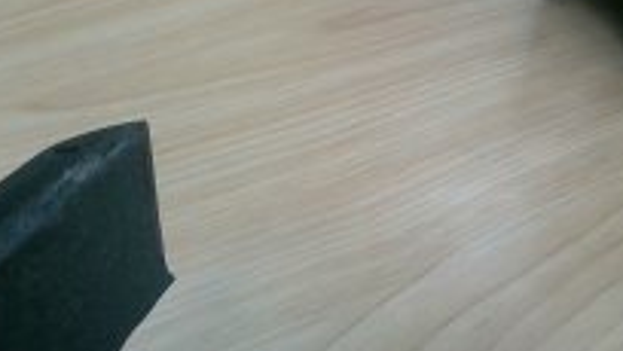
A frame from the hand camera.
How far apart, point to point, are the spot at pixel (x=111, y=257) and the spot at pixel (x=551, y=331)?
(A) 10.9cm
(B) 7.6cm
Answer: (A)
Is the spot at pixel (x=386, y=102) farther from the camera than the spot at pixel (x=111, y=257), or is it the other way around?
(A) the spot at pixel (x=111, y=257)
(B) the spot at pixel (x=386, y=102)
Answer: (B)
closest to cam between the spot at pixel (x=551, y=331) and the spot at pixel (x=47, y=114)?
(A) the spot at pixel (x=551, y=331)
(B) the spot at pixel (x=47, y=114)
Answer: (A)
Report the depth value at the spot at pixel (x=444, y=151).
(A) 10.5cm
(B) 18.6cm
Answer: (B)
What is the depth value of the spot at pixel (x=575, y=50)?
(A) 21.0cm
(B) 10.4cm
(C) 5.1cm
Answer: (A)
